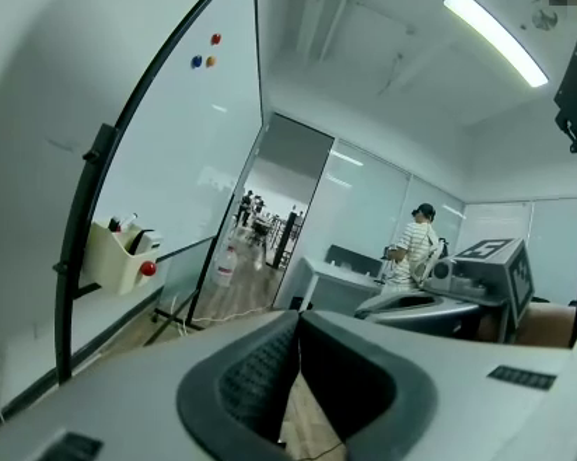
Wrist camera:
distance from camera to point (453, 213)? Tell me briefly. Answer: Estimated at 270.3 cm.
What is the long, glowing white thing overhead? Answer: It is a ceiling light.
between point (378, 105) and point (384, 21) which is further from camera
Answer in a sentence. Answer: Point (378, 105) sits farther back.
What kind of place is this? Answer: It is a bright indoor room with white walls and glass partitions, like an office or lab.
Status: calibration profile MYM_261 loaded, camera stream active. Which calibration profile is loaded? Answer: The loaded calibration profile is MYM_261.
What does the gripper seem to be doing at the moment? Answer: Nothing clear; it isn't visibly holding anything
Between the spot @ (182, 173) and point (114, 206), which is further from where the shot was taken? Answer in a sentence. Answer: The spot @ (182, 173) is further.
